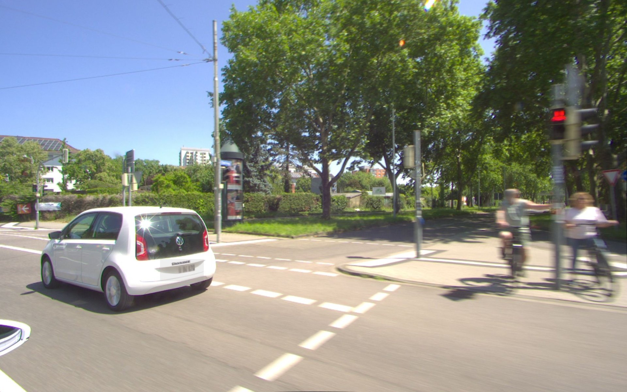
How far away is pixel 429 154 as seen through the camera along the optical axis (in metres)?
52.6

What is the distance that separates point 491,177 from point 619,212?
51964mm

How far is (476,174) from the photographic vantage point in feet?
162

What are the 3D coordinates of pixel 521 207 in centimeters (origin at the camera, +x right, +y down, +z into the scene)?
(409, 11, 631)

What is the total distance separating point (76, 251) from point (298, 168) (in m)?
45.3

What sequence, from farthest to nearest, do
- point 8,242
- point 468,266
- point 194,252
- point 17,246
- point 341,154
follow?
point 341,154 → point 8,242 → point 17,246 → point 468,266 → point 194,252

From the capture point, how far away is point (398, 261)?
8969 millimetres

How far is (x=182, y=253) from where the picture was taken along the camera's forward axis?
4.61m

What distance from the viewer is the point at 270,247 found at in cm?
1223

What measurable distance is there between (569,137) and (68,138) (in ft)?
222

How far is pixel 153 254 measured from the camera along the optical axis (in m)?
4.41

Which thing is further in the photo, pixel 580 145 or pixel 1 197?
pixel 1 197

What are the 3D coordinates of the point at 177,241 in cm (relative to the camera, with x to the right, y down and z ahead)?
(-199, 55, 469)

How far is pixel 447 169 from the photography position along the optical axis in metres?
61.2

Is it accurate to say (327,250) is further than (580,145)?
Yes

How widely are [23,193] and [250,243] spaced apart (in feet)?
92.6

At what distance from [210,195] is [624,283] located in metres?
34.4

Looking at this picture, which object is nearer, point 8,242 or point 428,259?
point 428,259

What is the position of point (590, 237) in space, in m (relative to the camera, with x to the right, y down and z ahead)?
(5.07, 0.63, 5.88)

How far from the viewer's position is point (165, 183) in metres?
37.0

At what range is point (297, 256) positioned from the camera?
9901 millimetres

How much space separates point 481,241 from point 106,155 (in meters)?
83.2

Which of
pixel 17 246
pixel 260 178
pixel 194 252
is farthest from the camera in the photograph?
pixel 260 178
